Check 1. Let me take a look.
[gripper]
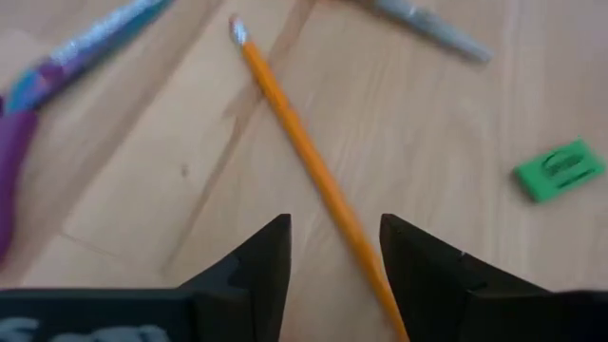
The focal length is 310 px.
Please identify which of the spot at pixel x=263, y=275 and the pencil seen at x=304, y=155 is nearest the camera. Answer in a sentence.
The spot at pixel x=263, y=275 is in front.

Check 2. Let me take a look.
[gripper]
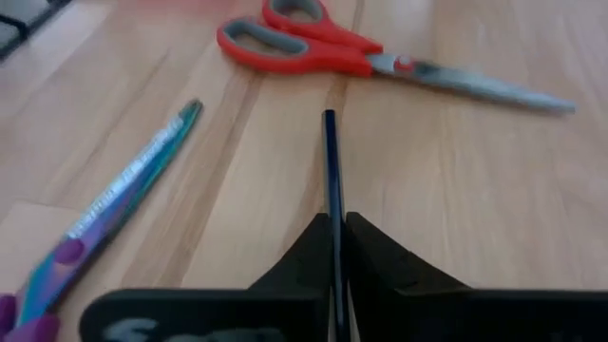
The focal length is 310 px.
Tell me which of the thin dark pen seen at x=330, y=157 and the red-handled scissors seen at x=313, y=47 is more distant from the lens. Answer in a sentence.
That's the red-handled scissors.

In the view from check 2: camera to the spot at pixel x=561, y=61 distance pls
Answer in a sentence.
It's 6.5 inches away.

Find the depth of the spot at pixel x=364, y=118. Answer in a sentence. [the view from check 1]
The camera is 6.0 inches from the spot at pixel x=364, y=118.

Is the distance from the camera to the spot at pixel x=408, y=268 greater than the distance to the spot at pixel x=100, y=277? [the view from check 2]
No.

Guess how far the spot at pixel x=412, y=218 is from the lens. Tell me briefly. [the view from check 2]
4.8 inches.

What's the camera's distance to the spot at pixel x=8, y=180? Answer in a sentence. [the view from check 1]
It's about 4.8 inches away.

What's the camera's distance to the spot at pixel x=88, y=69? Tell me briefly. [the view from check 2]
7.6 inches, roughly.

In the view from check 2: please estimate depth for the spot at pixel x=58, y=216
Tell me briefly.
Approximately 5.3 inches.

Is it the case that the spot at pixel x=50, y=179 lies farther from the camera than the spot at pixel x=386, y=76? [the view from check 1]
No.

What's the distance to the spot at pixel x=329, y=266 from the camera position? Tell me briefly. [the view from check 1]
4.9 inches or so.

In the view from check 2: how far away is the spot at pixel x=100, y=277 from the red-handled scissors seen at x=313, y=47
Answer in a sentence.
I get 5.9 inches.

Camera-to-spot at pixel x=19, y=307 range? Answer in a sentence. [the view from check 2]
It's about 4.2 inches away.

